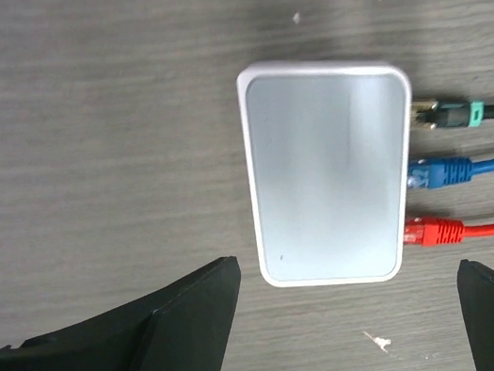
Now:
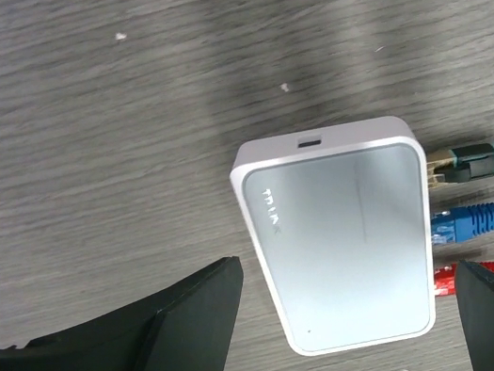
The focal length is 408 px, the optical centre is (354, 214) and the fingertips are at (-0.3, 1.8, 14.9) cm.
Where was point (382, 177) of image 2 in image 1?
[371, 107]
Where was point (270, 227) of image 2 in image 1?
[263, 138]
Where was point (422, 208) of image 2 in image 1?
[402, 144]
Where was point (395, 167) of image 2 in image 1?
[384, 98]
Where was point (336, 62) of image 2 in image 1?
[344, 3]
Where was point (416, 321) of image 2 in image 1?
[381, 265]
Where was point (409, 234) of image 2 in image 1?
[388, 169]
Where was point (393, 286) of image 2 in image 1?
[366, 223]
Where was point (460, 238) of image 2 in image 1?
[432, 185]
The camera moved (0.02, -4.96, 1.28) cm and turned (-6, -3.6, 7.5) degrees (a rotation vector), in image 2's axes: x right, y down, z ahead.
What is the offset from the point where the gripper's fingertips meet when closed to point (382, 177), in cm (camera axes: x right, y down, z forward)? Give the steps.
Match in image 1: (371, 107)
Lens distortion: small
Corrected for the turn = (371, 107) rotated by (6, 3.6, -7.5) degrees = (380, 56)
Disparity in y = 56 - 177 = -121 px
Pixels from centre = 56 - 214 = -158 px
Depth = (focal length * move down - pixels from centre * move ahead) / disparity = (408 * (-4.96) - (-158) * 1.28) / (-121) = (-2023.68 - (-202.24)) / (-121) = -1821.44 / (-121) = 15.1 cm
Right of the camera = (x - centre x) * depth / focal length = (382 - 354) * 15.1 / 408 = 1.0 cm
Down from the camera = (y - centre y) * depth / focal length = (177 - 214) * 15.1 / 408 = -1.4 cm
Offset = (right, down, depth) - fingertips = (1.0, -1.4, 15.1) - (-0.3, 1.8, 14.9) = (1.3, -3.2, 0.2) cm
Between the fingers? no
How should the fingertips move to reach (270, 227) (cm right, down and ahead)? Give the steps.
Match in image 1: (263, 138)
Lens distortion: small
Corrected for the turn = (263, 138) rotated by (6, 3.6, -7.5) degrees = (276, 105)
Disparity in y = 105 - 227 = -122 px
Pixels from centre = 105 - 214 = -109 px
Depth = (focal length * move down - pixels from centre * move ahead) / disparity = (408 * (-4.96) - (-109) * 1.28) / (-122) = (-2023.68 - (-139.52)) / (-122) = -1884.16 / (-122) = 15.4 cm
Right of the camera = (x - centre x) * depth / focal length = (270 - 354) * 15.4 / 408 = -3.2 cm
Down from the camera = (y - centre y) * depth / focal length = (227 - 214) * 15.4 / 408 = 0.5 cm
Offset = (right, down, depth) - fingertips = (-3.2, 0.5, 15.4) - (-0.3, 1.8, 14.9) = (-2.9, -1.3, 0.5) cm
Between the fingers? maybe
